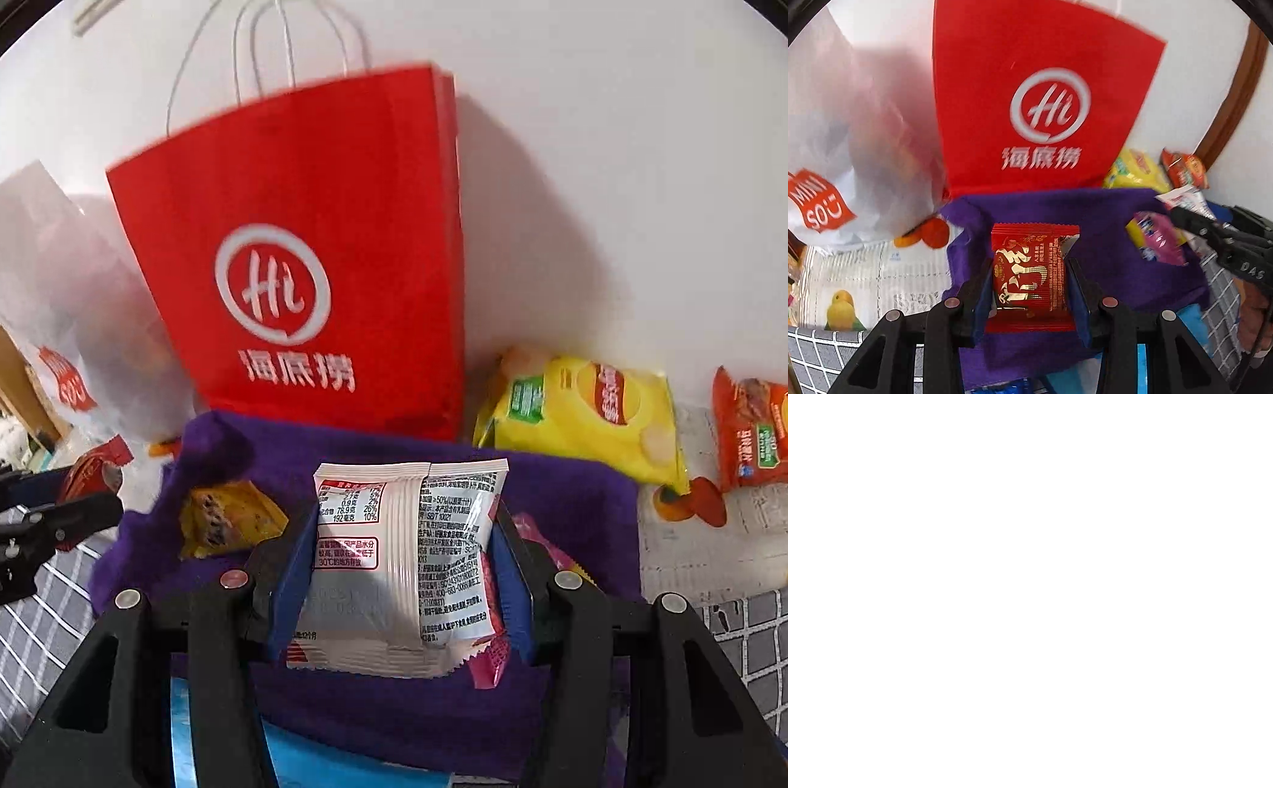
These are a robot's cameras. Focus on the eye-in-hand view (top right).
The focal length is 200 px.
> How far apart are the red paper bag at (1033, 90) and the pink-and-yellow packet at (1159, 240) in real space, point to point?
0.233 meters
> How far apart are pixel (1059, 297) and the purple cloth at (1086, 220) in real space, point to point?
0.207 meters
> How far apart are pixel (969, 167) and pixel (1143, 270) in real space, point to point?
0.266 meters
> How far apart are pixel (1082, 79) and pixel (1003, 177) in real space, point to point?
0.144 meters
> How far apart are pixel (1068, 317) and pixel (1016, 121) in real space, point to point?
0.177 meters
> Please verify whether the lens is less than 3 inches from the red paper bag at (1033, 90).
No
